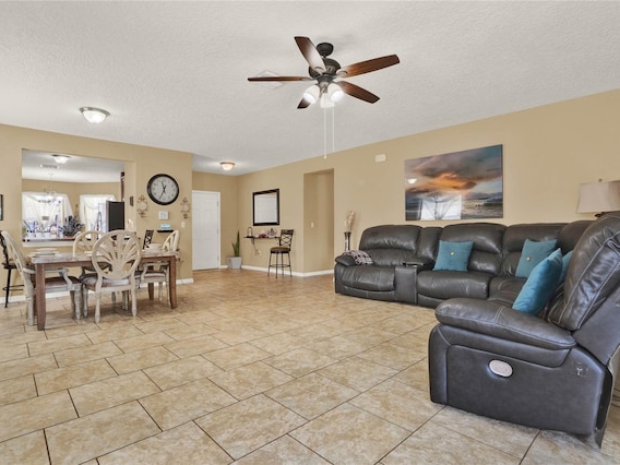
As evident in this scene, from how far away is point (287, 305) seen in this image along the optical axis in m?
4.53

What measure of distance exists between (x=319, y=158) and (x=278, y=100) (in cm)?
318

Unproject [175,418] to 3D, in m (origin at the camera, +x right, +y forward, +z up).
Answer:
(-0.70, 1.77, -0.97)

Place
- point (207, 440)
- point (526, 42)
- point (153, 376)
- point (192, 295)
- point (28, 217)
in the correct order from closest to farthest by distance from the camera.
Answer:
point (207, 440) < point (153, 376) < point (526, 42) < point (192, 295) < point (28, 217)

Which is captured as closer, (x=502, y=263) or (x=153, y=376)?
(x=153, y=376)

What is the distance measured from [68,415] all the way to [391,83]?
382cm

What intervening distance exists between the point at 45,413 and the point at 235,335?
1.52 metres

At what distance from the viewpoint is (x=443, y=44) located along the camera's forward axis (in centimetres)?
282

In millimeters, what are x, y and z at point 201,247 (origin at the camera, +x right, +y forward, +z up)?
(-2835, 8871, -387)

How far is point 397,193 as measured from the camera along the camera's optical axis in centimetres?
579

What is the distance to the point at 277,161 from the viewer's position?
7721 millimetres

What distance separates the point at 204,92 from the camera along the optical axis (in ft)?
12.6

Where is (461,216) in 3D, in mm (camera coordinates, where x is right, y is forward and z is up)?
(2287, 4995, 238)

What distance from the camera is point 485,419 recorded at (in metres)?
1.71

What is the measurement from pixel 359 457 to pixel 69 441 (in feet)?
4.40

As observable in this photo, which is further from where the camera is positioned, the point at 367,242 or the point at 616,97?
the point at 367,242

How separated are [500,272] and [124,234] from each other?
4406 millimetres

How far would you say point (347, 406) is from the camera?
1.87m

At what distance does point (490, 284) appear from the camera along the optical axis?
3750 mm

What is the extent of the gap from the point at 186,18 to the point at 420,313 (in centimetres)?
369

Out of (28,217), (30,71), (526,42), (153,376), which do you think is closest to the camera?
(153,376)

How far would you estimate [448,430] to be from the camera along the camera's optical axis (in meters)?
1.63

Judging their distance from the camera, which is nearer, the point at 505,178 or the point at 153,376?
the point at 153,376
